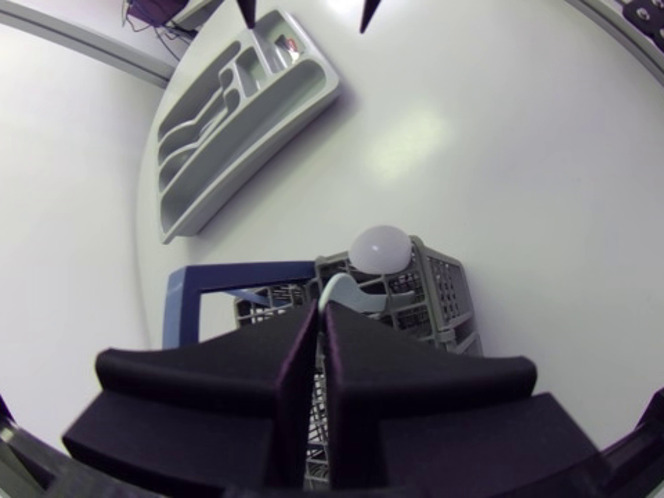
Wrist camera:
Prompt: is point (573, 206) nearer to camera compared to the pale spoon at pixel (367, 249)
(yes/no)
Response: No

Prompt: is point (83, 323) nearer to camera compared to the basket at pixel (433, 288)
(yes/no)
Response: No

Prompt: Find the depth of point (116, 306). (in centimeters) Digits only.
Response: 55.4

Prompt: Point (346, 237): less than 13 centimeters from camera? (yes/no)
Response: No

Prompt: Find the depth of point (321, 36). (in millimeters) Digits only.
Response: 382

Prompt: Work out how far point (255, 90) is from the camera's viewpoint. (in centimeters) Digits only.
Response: 41.6

